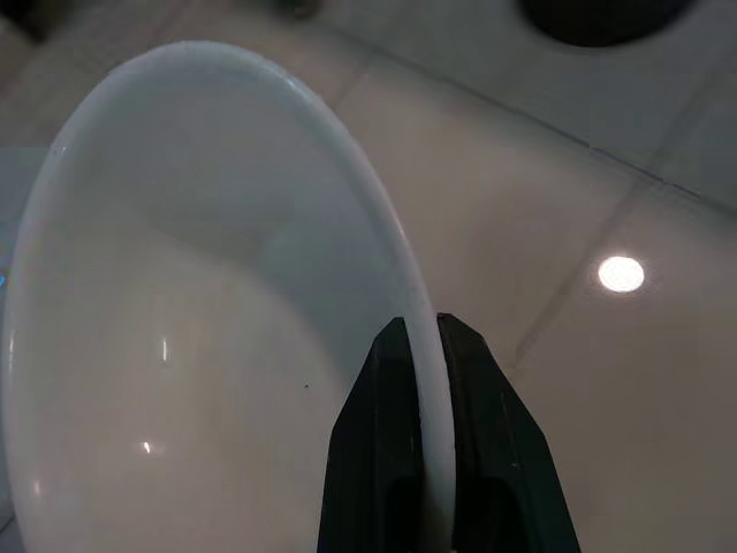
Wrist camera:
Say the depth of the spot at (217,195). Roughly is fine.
About 13cm.

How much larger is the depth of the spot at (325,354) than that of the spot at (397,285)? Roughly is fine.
About 7cm.

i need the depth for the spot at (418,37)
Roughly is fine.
About 98cm.

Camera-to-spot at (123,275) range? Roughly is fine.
About 16cm.

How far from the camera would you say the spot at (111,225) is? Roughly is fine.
About 15cm.

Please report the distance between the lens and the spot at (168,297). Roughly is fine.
About 15cm.

